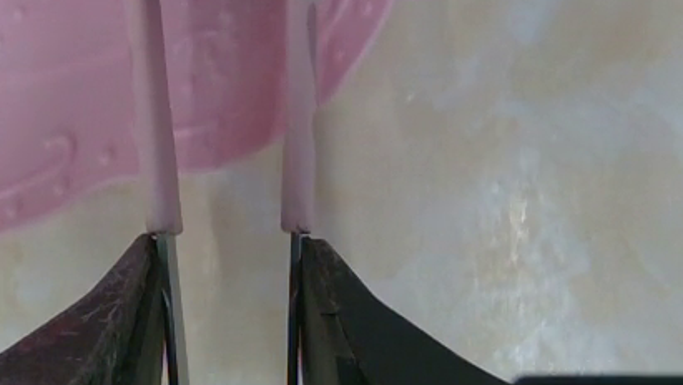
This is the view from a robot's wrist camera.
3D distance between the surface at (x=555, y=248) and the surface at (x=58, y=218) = 129 mm
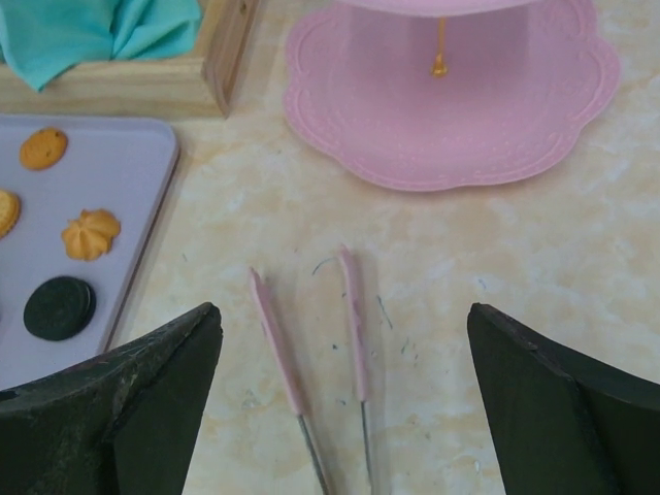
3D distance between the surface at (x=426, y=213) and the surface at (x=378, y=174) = 45 mm
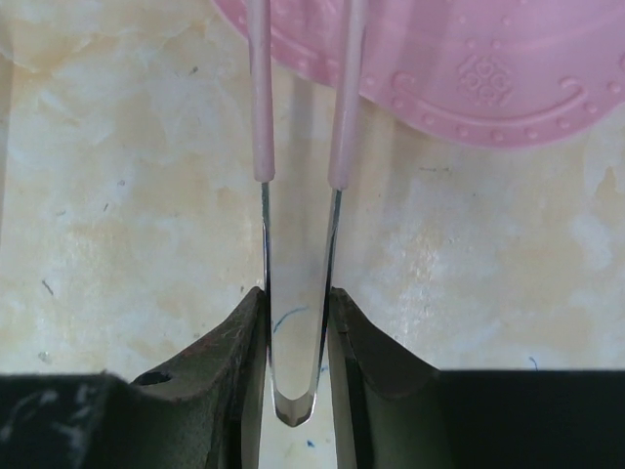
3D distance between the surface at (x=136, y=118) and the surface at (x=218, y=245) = 61 mm
